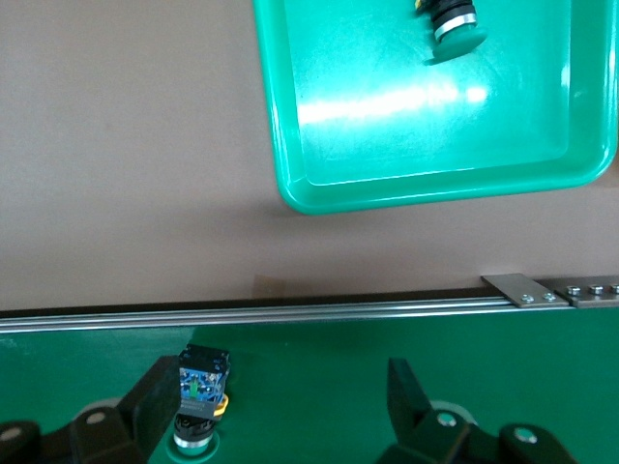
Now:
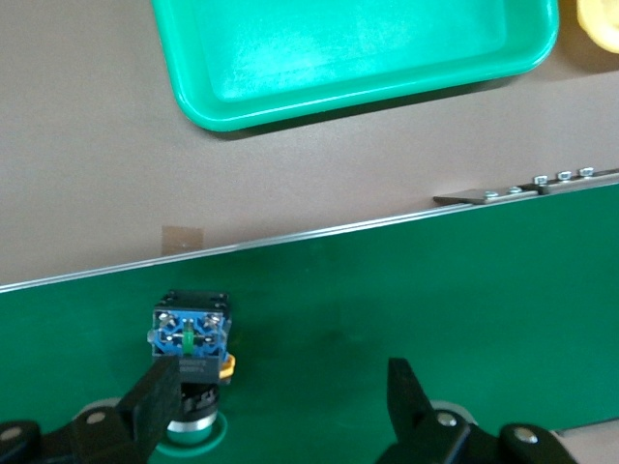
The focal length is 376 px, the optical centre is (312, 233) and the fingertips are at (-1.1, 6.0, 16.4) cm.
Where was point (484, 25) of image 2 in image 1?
[546, 135]
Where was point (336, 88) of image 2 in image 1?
[407, 186]
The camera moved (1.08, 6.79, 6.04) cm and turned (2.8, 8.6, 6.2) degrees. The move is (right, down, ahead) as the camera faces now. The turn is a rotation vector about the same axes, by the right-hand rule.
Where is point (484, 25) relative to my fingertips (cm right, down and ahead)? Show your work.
In image 1: (546, 135)
Lens distortion: small
With the camera's turn undone = (546, 135) rotated by (-2.8, -8.6, -6.2) degrees = (462, 141)
Disparity in y = 141 − 25 = 116 px
Pixels from centre = 141 − 233 = -92 px
Depth = (focal length × move down − pixels from centre × move ahead) ÷ disparity = (376 × 6.79 − (-92) × 6.04) ÷ 116 = (2553.04 − (-555.68)) ÷ 116 = 3108.72 ÷ 116 = 26.8 cm
Right of the camera ≈ 12.4 cm
Down from the camera ≈ -15.1 cm
Offset = (right, down, depth) − fingertips = (12.4, -15.1, 26.8) − (-1.1, 6.0, 16.4) = (13.5, -21.1, 10.4) cm
If I closed now, would that point be between the fingertips? no
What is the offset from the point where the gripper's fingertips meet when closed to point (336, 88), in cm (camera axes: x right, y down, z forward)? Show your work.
In image 1: (407, 186)
Lens distortion: small
With the camera's turn undone = (407, 186) rotated by (-2.8, -8.6, -6.2) degrees = (344, 199)
Disparity in y = 199 − 88 = 111 px
Pixels from centre = 199 − 233 = -34 px
Depth = (focal length × move down − pixels from centre × move ahead) ÷ disparity = (376 × 6.79 − (-34) × 6.04) ÷ 111 = (2553.04 − (-205.36)) ÷ 111 = 2758.4 ÷ 111 = 24.9 cm
Right of the camera = (x − centre x) × depth ÷ focal length = (336 − 312) × 24.9 ÷ 376 = 1.6 cm
Down from the camera = (y − centre y) × depth ÷ focal length = (88 − 233) × 24.9 ÷ 376 = -9.6 cm
Offset = (right, down, depth) − fingertips = (1.6, -9.6, 24.9) − (-1.1, 6.0, 16.4) = (2.7, -15.6, 8.5) cm
If I closed now, would that point be between the fingertips? no
